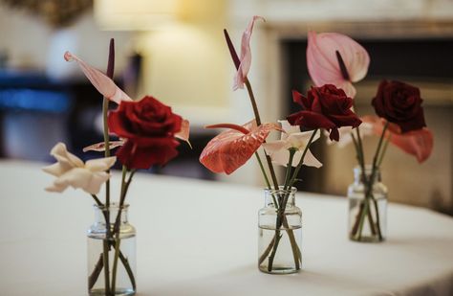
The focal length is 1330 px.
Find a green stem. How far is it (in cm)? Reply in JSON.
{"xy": [283, 219], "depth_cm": 160.7}
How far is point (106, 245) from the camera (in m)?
1.481
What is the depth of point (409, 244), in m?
1.859
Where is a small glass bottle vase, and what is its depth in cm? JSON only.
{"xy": [279, 233], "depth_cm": 160.9}
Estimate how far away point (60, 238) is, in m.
1.916
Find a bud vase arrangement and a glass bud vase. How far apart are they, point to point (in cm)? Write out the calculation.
Bud vase arrangement: pixel (133, 152), depth ~ 140.9 cm
Glass bud vase: pixel (111, 252), depth ~ 148.8 cm
Difference across the image ~ 11.5 cm
Depth difference = 148.8 - 140.9 = 7.9 cm
Distance = sqrt(difference across the image**2 + depth difference**2) = sqrt(11.5**2 + 7.9**2) = 14.0 cm
